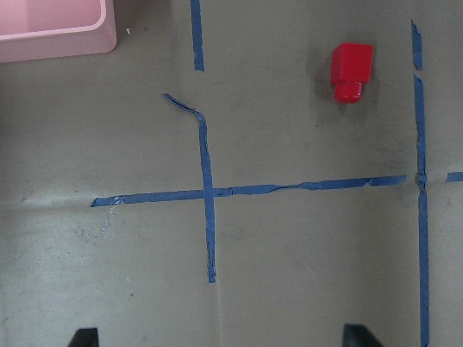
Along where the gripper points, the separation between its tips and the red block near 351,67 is 10.4 in.
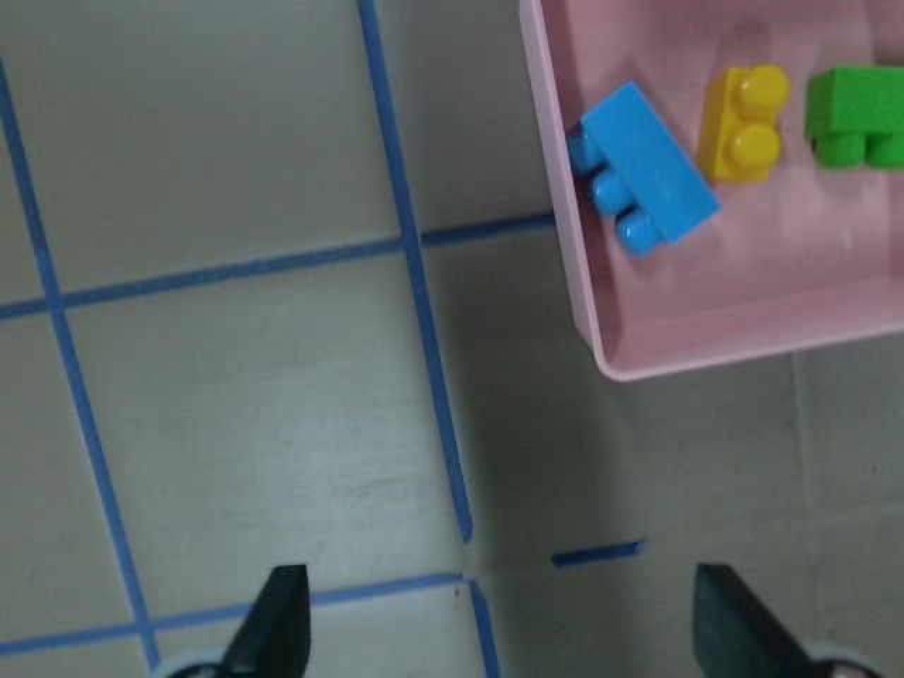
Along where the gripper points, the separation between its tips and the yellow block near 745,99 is 9.5 in.
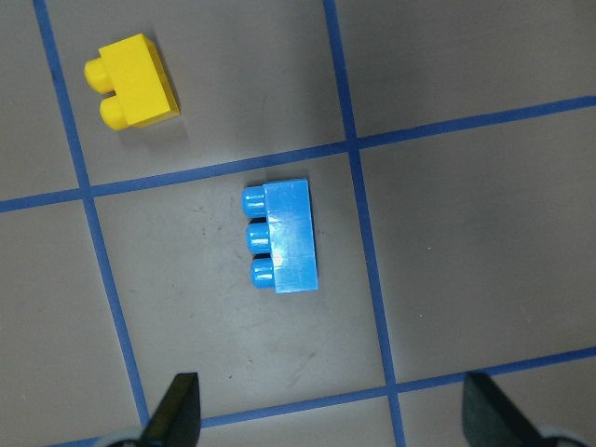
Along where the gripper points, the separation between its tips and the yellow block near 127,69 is 7.7 in.
